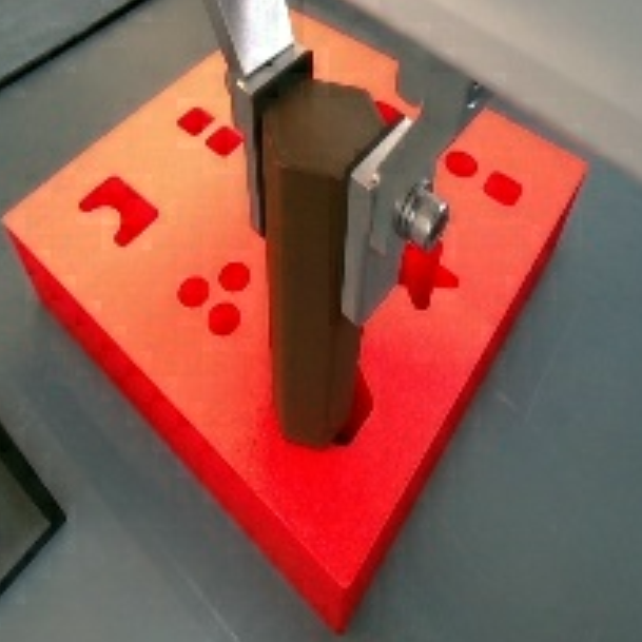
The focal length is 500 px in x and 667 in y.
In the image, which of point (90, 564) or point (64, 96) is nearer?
point (90, 564)

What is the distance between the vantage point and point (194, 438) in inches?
8.08

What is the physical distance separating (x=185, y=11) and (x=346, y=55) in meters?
0.21

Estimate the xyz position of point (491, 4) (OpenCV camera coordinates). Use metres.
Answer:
(0.023, -0.032, 0.069)

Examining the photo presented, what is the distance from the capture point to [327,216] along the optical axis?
127 millimetres

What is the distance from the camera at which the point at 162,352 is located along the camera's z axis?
0.698ft

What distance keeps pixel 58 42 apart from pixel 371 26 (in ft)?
0.90

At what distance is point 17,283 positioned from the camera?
29.5cm

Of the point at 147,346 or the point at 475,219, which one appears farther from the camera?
the point at 475,219

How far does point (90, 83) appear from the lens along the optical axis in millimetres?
400

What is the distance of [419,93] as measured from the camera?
0.339 ft

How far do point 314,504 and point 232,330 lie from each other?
0.248ft

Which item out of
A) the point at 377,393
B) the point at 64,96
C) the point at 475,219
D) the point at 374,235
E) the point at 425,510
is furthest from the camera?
the point at 64,96

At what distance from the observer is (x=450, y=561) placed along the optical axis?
0.22 m

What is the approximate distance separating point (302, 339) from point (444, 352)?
85 millimetres

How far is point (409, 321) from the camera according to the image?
0.23m

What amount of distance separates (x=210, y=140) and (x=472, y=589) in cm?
22.5

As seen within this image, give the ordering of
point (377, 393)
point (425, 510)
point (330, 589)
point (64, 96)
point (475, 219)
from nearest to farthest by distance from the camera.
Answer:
point (330, 589)
point (377, 393)
point (425, 510)
point (475, 219)
point (64, 96)

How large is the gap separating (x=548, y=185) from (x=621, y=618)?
163mm

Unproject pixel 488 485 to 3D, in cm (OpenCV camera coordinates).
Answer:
(8.1, 6.0, 24.1)

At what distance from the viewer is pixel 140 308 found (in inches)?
8.83

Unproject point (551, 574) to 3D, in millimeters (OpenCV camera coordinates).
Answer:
(103, 85, 221)

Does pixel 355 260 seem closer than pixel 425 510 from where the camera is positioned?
Yes
